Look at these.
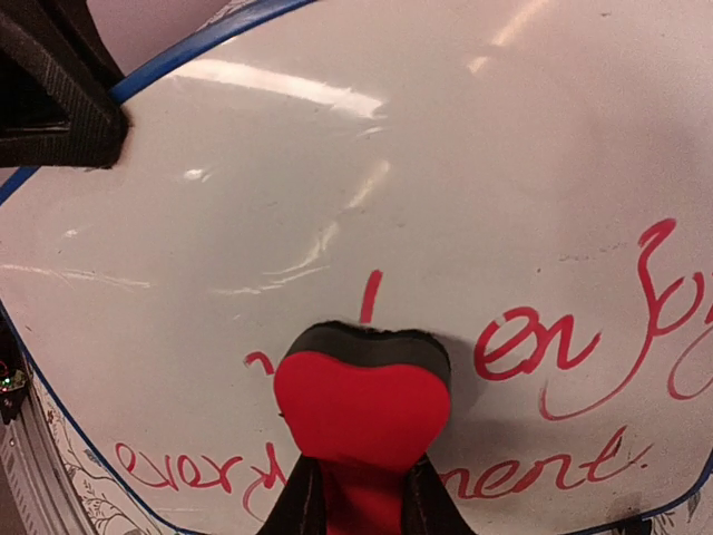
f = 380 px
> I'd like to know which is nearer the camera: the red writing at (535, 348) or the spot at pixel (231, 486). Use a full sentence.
Of the red writing at (535, 348) and the spot at pixel (231, 486), the camera is closer to the red writing at (535, 348).
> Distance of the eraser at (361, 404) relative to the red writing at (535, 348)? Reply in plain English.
Straight-line distance, the red writing at (535, 348) to the eraser at (361, 404): 46 millimetres.
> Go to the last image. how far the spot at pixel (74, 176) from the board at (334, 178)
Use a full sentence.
Measured in 3D, the distance from the spot at pixel (74, 176) to the board at (334, 178) is 80 millimetres.
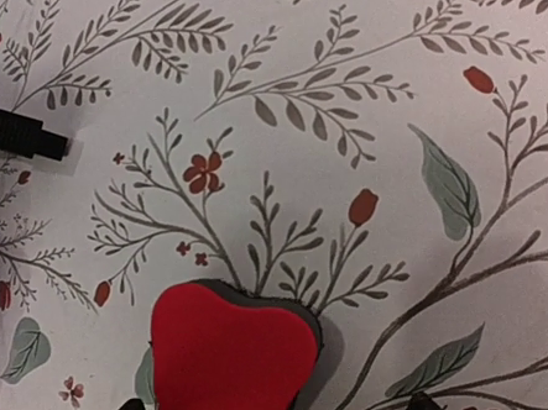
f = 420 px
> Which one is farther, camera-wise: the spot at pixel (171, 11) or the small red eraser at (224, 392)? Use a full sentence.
In terms of distance to the camera, between the spot at pixel (171, 11) and the small red eraser at (224, 392) the larger belongs to the spot at pixel (171, 11).
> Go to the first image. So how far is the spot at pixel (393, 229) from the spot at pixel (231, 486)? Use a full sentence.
Going straight from the spot at pixel (393, 229) to the spot at pixel (231, 486) covers 130 millimetres.
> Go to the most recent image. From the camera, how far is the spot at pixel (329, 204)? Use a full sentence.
The range from the camera to the spot at pixel (329, 204) is 112 millimetres.
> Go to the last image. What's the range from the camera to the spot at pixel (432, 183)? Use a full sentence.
Measured from the camera, the spot at pixel (432, 183) is 105 millimetres away.
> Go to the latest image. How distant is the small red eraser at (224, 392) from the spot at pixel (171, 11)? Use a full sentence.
The direct distance between the spot at pixel (171, 11) and the small red eraser at (224, 392) works out to 127 millimetres.
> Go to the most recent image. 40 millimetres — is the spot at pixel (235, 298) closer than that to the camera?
no
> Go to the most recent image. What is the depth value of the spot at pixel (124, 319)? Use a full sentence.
Measured from the camera, the spot at pixel (124, 319) is 122 millimetres away.
